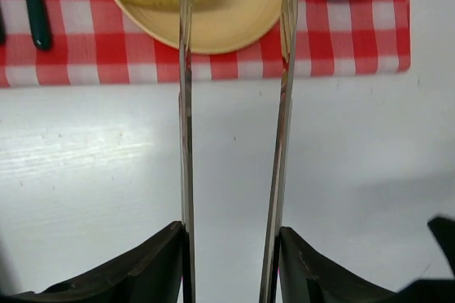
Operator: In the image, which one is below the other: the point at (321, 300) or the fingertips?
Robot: The point at (321, 300)
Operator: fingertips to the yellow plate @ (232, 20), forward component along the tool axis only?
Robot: 272mm
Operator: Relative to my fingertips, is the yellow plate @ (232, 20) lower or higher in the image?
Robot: Higher
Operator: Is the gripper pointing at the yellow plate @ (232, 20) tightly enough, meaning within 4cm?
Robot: Yes
